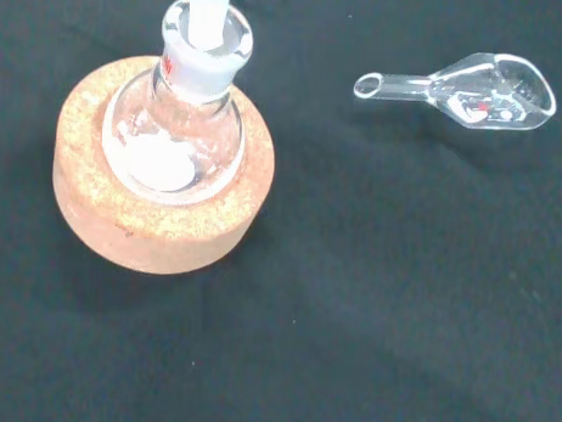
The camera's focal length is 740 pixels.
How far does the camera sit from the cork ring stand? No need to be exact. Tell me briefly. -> The cork ring stand has a depth from the camera of 25 centimetres.
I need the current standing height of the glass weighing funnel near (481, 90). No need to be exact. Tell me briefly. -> The glass weighing funnel near (481, 90) stands 3 centimetres high.
